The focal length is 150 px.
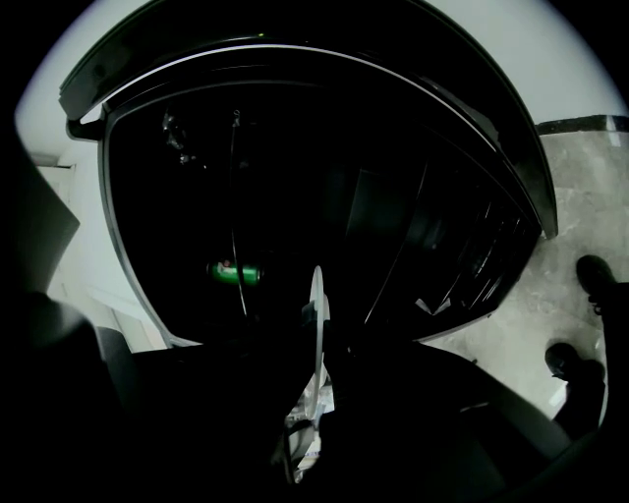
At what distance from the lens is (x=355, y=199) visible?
1.279 feet

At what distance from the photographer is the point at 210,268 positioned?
10.61 inches

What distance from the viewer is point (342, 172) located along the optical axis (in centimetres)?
35.7

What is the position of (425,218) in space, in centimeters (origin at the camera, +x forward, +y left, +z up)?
(45.1, -36.3, 11.5)

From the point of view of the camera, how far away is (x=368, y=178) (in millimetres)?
369

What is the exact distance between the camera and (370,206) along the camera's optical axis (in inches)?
15.91

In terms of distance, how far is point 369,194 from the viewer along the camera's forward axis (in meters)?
0.39

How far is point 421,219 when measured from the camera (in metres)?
0.45

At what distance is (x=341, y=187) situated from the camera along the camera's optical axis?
37.3 cm

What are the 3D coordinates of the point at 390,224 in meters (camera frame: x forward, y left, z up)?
(0.434, -0.217, 0.084)

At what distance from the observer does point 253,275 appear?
0.29 m
